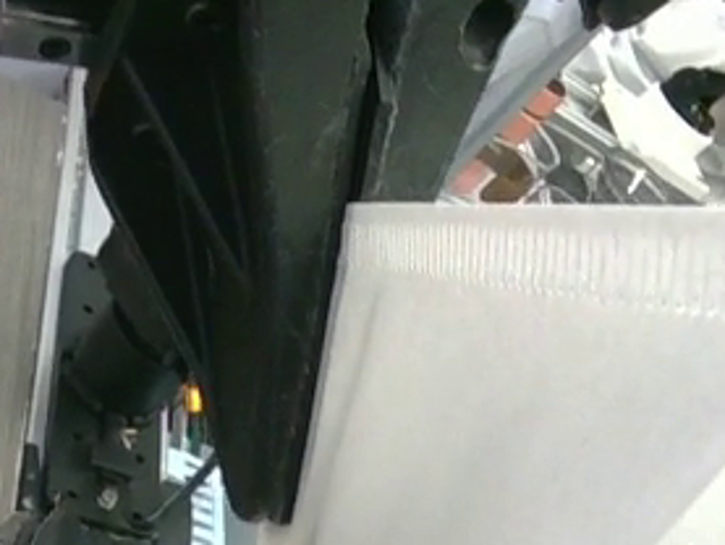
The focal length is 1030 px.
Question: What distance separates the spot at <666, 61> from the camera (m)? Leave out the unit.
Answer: 1.619

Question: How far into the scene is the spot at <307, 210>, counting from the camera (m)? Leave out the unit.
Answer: 0.149

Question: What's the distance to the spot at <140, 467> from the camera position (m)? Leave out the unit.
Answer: 0.570

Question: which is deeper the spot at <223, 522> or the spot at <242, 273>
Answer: spot at <223, 522>

